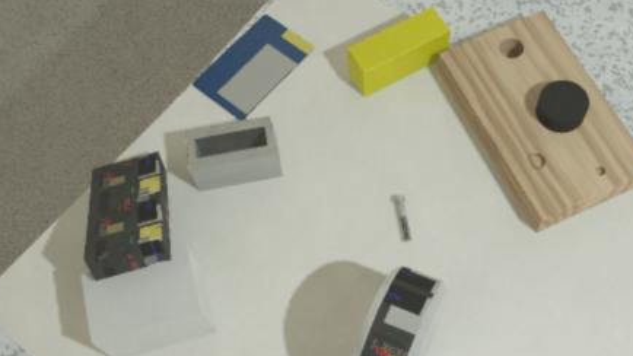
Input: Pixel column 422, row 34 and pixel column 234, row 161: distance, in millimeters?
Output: 168 mm
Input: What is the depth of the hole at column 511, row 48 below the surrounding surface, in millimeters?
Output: 16 mm
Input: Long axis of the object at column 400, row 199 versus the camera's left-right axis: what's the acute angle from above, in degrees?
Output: 82°
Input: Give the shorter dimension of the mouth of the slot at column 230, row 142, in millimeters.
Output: 16 mm
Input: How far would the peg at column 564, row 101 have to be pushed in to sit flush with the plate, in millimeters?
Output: 14 mm
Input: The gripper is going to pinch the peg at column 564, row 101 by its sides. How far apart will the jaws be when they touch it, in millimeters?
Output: 35 mm
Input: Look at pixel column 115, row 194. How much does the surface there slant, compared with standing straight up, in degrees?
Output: 61°
